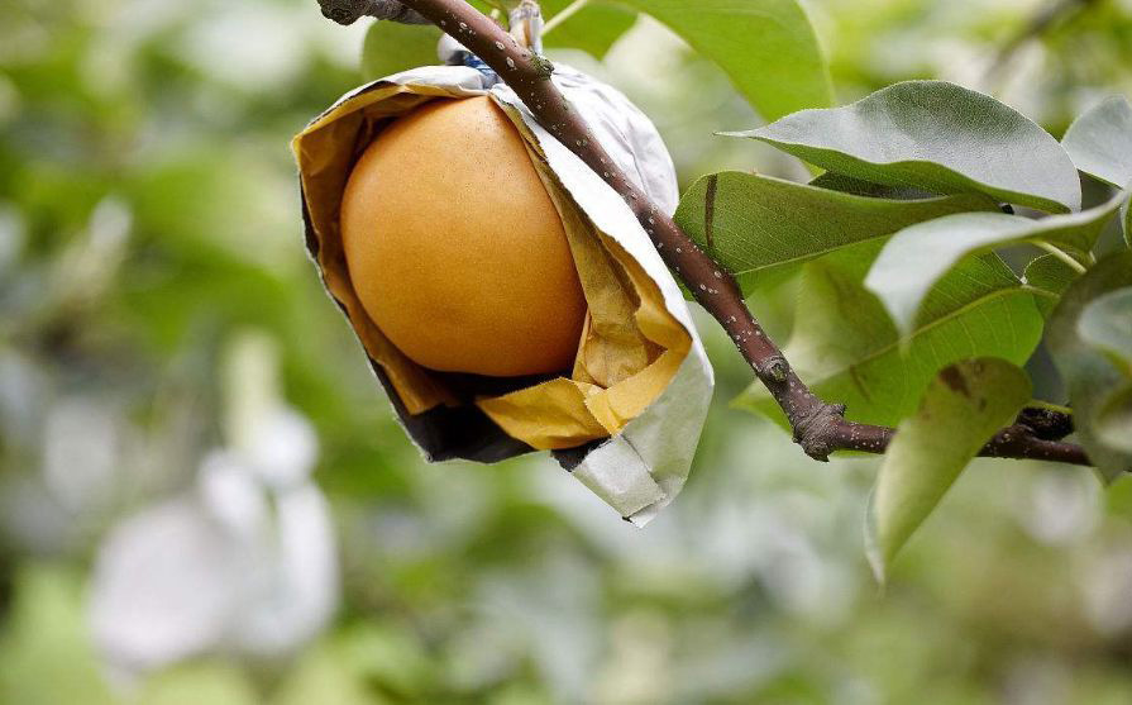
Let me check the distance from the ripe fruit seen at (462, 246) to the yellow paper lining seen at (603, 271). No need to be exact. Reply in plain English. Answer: I'd say 2 inches.
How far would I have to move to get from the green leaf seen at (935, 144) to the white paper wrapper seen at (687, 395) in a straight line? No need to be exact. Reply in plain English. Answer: Just about 5 inches.
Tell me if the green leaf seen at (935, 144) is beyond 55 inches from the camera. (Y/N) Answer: N
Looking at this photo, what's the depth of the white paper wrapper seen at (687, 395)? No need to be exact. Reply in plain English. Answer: I'd say 21 inches.
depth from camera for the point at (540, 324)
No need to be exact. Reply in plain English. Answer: Around 23 inches.
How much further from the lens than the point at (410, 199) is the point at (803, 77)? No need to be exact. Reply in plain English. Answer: Roughly 4 inches farther from the camera.
